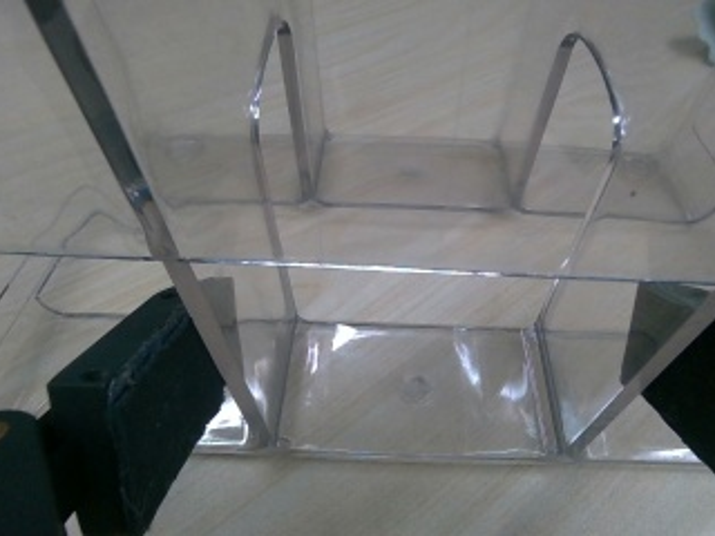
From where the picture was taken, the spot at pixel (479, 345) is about 6.1in away.
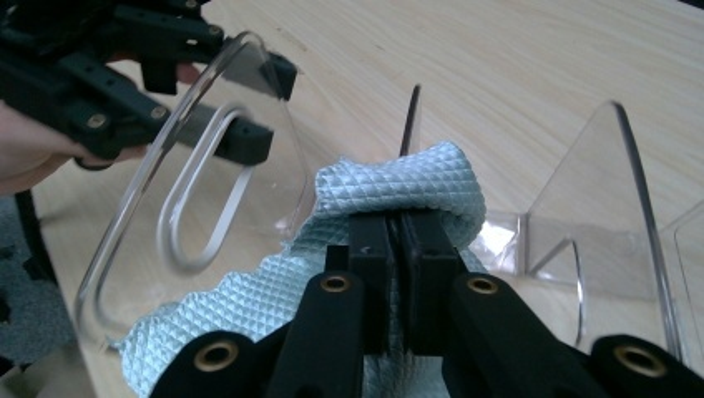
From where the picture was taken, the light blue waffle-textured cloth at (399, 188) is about 3.7in away.
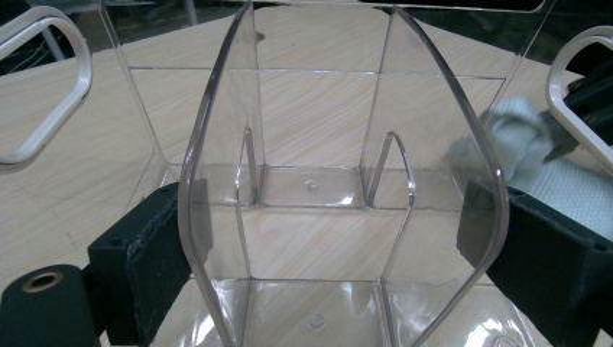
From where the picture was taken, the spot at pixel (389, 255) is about 7.9in away.
